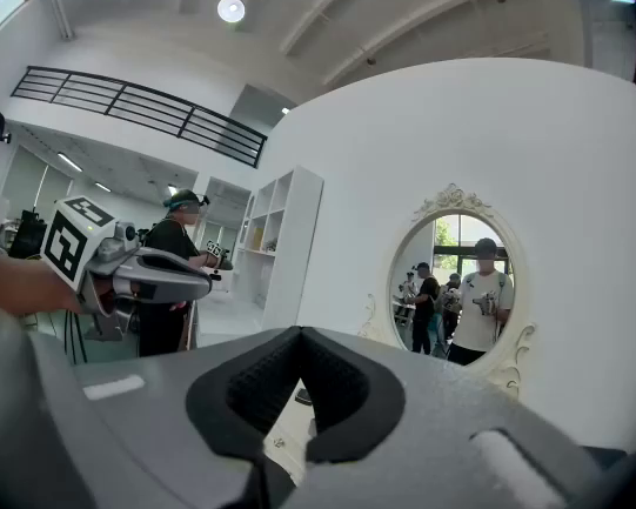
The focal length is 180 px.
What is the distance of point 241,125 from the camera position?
2.94m

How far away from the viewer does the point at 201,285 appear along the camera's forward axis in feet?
0.53

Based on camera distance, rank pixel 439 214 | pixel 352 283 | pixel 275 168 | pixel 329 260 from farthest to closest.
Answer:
pixel 275 168 → pixel 329 260 → pixel 352 283 → pixel 439 214

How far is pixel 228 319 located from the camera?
1.15 meters

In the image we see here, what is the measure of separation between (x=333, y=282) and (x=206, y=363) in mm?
975

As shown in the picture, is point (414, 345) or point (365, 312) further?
point (365, 312)

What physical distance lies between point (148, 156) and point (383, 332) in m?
3.94

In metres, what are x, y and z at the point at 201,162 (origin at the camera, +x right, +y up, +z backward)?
(-2.092, 1.656, -2.587)

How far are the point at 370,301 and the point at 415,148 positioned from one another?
2.416ft

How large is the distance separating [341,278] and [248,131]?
375.2 cm

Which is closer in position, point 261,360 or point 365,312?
point 261,360

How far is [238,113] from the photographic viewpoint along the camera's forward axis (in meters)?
3.01

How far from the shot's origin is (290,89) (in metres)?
3.24

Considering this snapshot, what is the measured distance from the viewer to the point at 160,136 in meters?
2.05

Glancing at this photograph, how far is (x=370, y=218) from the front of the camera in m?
0.88

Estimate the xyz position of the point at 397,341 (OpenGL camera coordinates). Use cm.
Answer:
(32.0, -34.6, -65.6)

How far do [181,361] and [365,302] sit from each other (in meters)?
0.83

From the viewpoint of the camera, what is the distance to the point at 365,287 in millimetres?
835

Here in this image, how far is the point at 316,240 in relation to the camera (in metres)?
1.23

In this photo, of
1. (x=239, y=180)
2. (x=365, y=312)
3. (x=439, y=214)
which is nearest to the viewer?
(x=439, y=214)

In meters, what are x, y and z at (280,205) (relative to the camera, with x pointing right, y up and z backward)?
(-0.290, 0.384, -1.327)

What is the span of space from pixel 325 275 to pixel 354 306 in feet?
0.96
